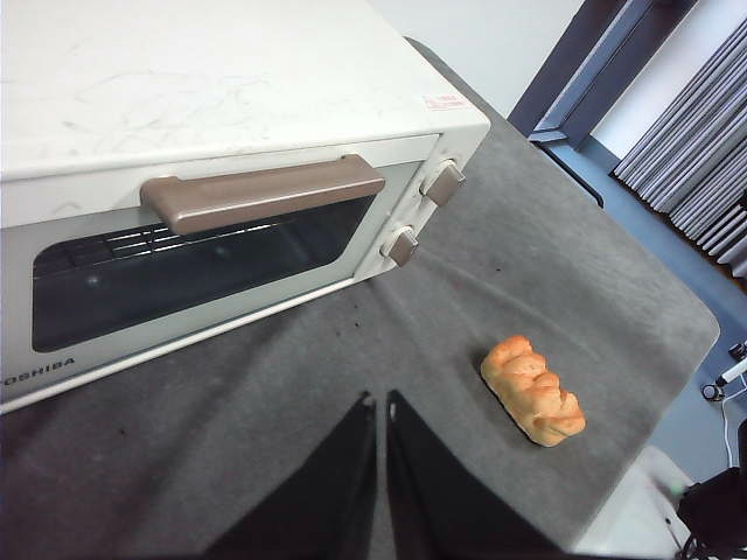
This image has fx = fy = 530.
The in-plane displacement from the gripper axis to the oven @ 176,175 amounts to 93 millimeters to the left and 32 millimeters up.
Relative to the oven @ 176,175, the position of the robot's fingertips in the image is lower.
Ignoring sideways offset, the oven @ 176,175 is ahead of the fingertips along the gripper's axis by 136 millimeters.
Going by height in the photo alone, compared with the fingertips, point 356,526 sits lower.
